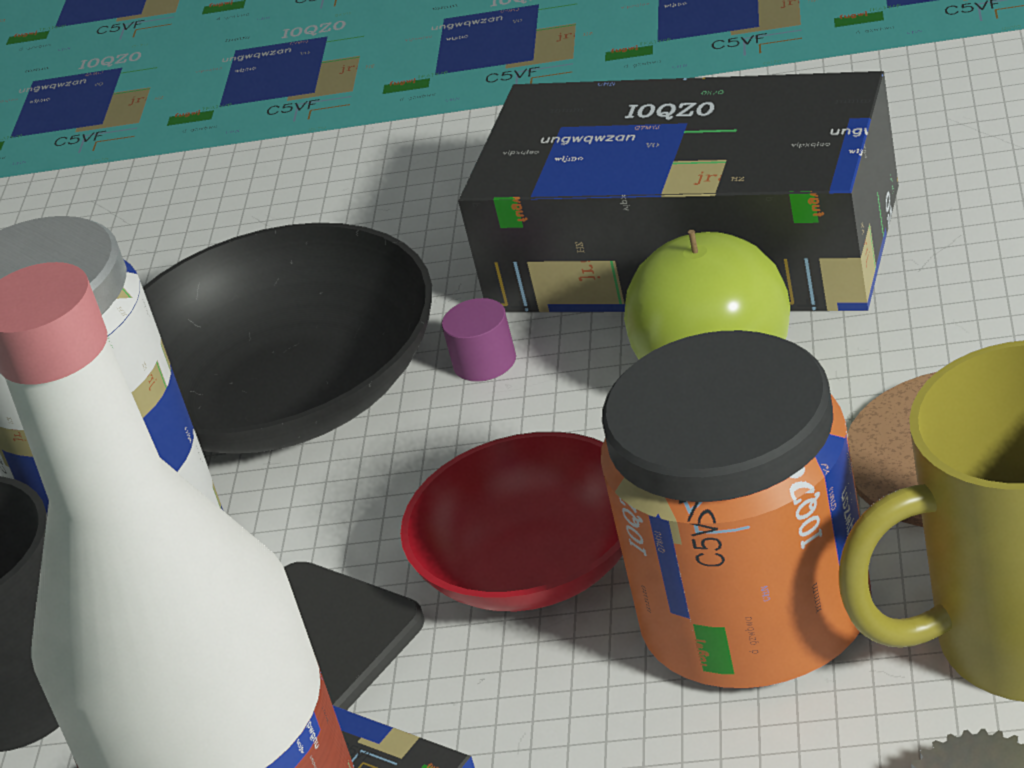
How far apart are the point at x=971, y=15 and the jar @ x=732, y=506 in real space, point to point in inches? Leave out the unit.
74.9
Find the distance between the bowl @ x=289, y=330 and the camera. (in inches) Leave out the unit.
44.2
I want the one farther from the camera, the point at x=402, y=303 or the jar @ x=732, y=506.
point at x=402, y=303
